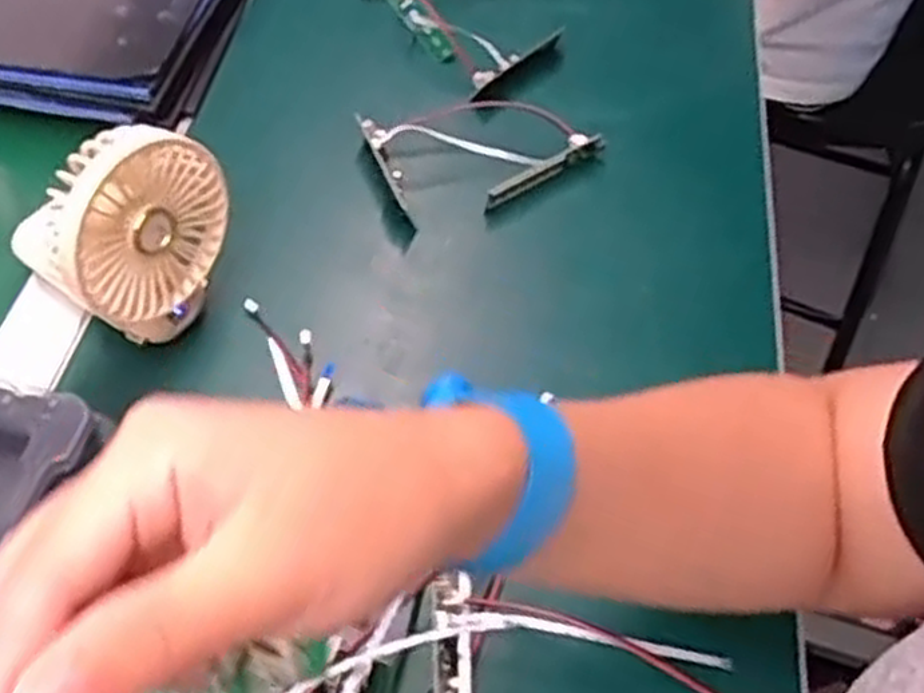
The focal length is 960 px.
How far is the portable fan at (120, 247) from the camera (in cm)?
44.4
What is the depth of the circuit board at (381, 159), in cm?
55.9
